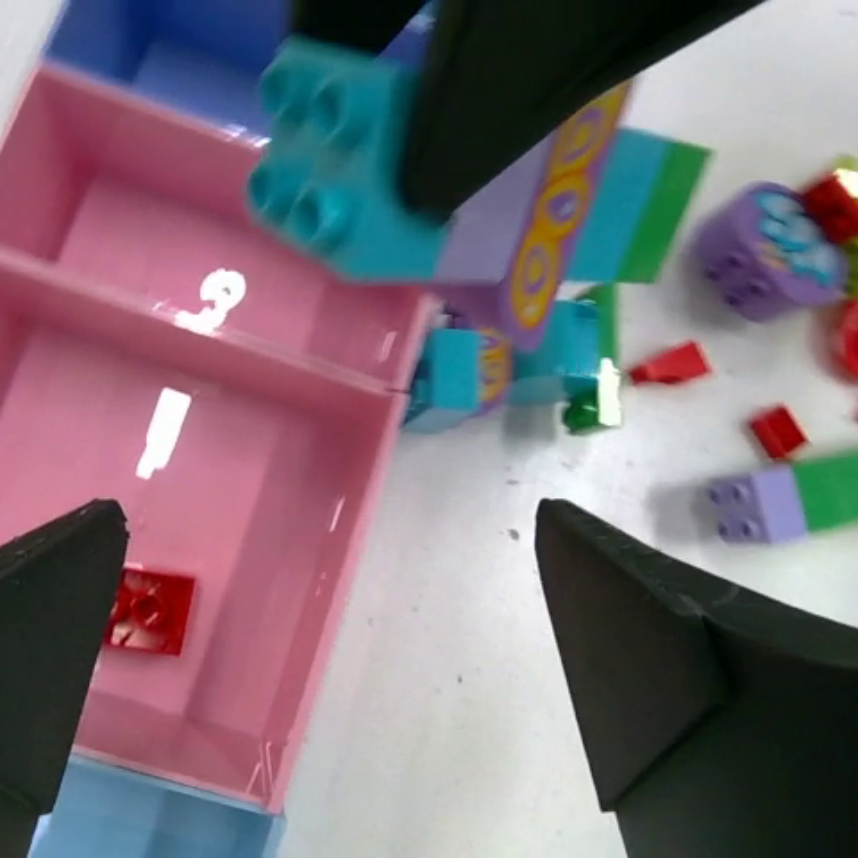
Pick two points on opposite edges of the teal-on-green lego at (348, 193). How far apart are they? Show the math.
True size ≈ 3.2 cm
Edge pixels: (338, 272), (366, 54)
Size in pixels = sqrt((366 - 338)^2 + (272 - 54)^2) = 220 px
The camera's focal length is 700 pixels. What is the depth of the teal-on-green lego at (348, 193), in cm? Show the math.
Distance from the camera = focal length * true size / size in pixels = 700 * 3.2 / 220 = 10.2 cm
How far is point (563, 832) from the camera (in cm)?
31.3
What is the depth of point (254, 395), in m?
0.32
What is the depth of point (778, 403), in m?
0.36
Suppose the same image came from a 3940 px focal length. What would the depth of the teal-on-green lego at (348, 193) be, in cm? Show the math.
Distance from the camera = focal length * true size / size in pixels = 3940 * 3.2 / 220 = 57.3 cm
